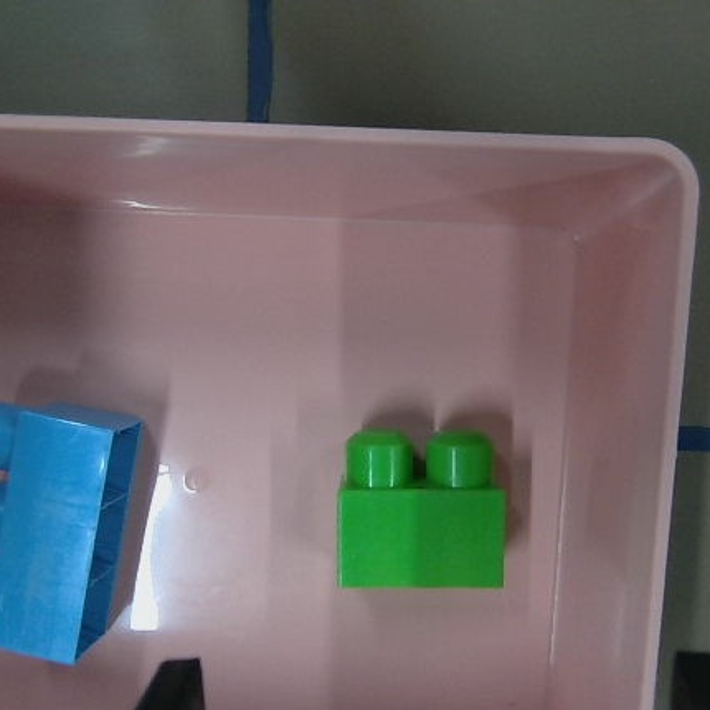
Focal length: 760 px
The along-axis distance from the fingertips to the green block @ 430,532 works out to 128mm.
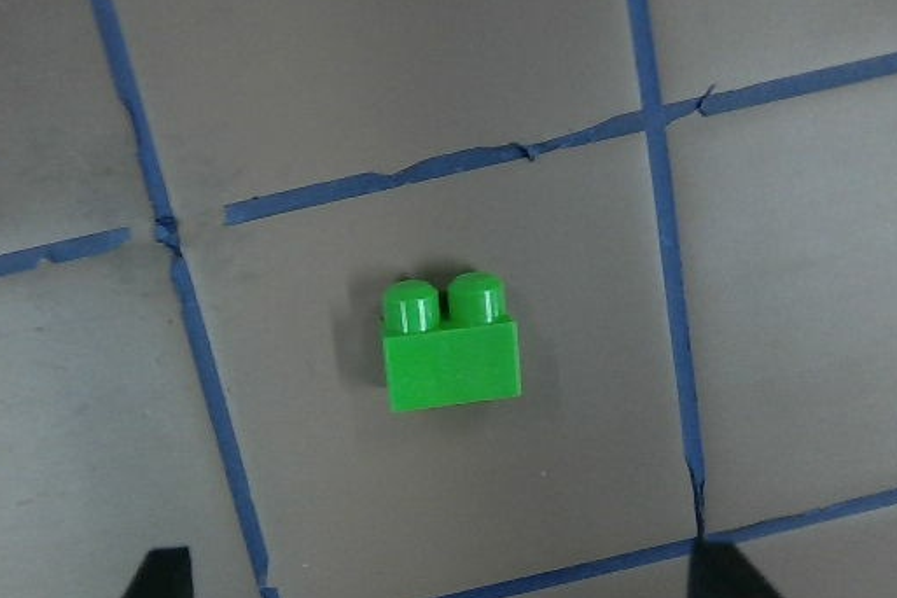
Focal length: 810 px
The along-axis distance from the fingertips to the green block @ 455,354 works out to 217mm.
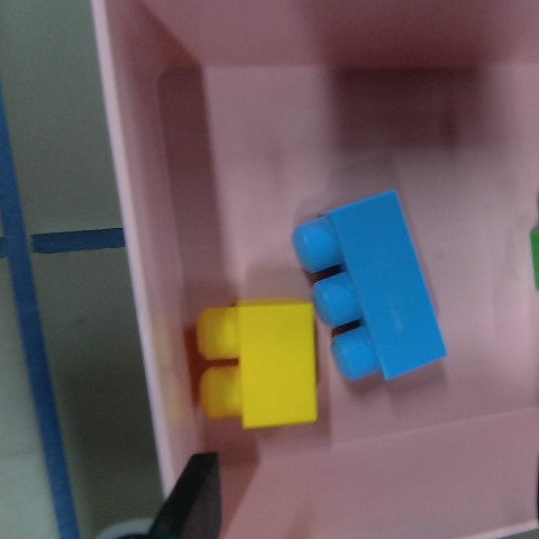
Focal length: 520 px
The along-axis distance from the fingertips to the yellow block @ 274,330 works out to 105mm.
